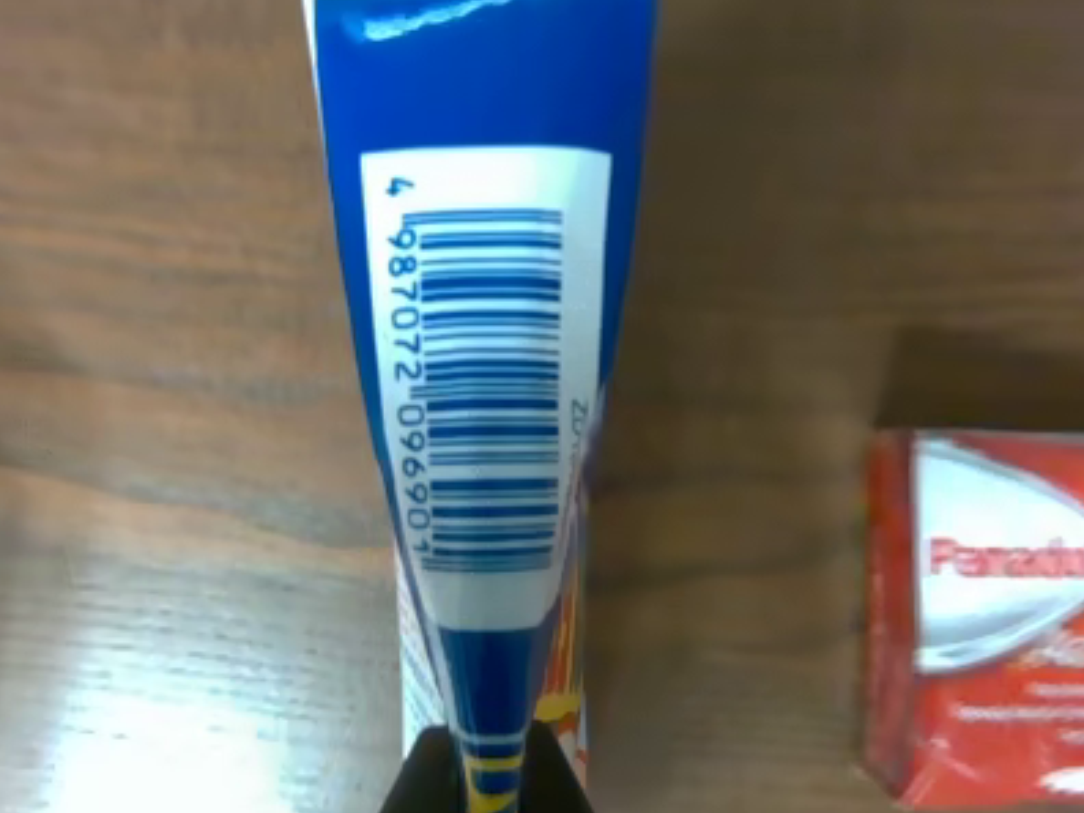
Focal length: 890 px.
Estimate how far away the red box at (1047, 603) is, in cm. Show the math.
True span ≈ 8.0 cm
Opposite edges: (1046, 801), (1049, 435)
Span in the image = √((1049 − 1046)² + (801 − 435)²) = 366 px
Distance from the camera = focal length × true span / span in the image = 890 × 8.0 / 366 = 19.5 cm
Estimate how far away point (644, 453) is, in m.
0.229
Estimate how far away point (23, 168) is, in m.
0.223
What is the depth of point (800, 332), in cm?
22.7
